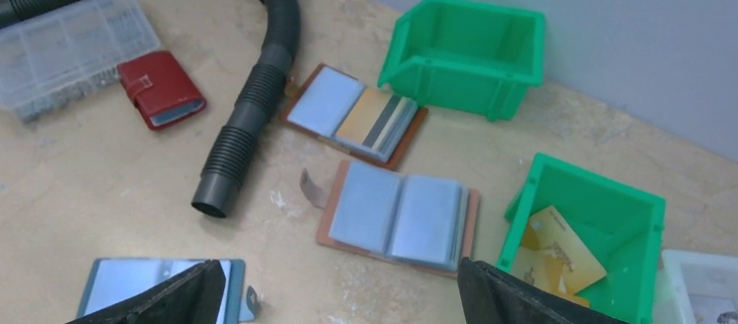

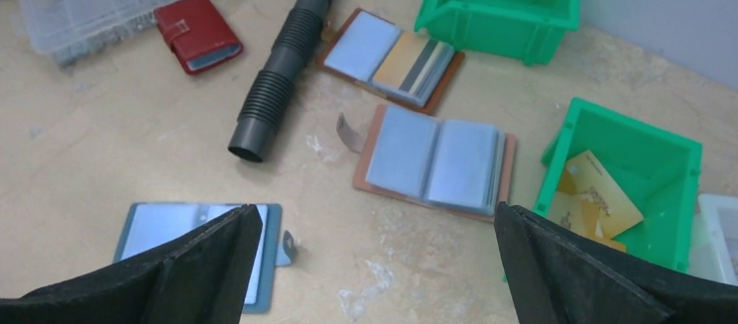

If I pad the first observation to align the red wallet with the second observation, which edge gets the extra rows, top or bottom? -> bottom
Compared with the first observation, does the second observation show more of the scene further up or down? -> down
